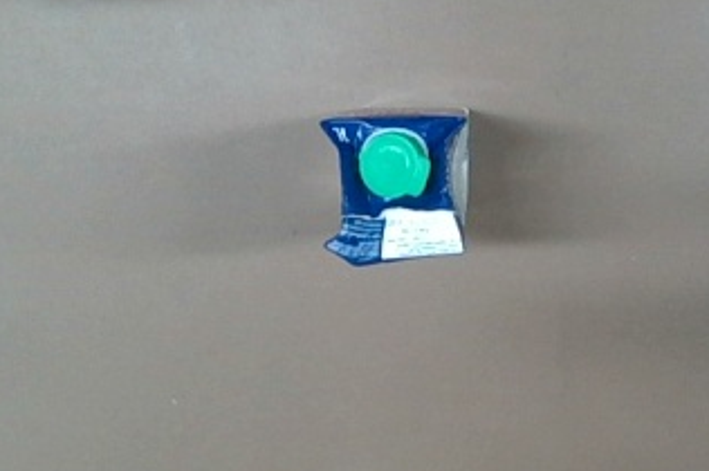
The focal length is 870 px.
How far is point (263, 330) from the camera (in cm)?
62.9
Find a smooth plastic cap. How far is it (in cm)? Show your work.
Position in the image: (396, 164)
Endpoints: (396, 128), (396, 198)
Size in pixels = 198 - 128 = 70 px
True size: about 3.3 cm
Distance from the camera = focal length * true size / size in pixels = 870 * 3.3 / 70 = 41.0 cm
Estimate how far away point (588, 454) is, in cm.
64.1
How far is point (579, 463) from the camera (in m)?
0.642
